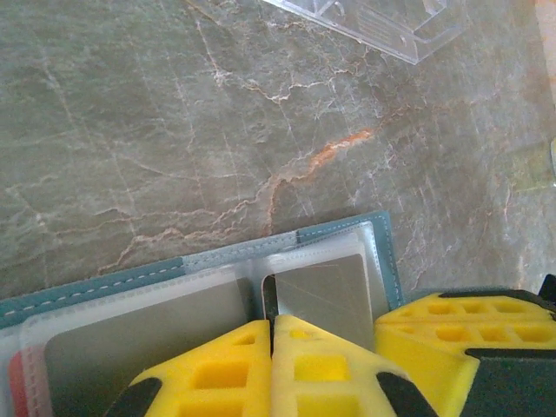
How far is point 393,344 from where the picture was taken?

About 125mm

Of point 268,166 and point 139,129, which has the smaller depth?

Point 139,129

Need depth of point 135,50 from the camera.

About 99mm

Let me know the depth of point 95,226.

About 85mm

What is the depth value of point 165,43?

About 105mm

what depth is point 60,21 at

About 87mm

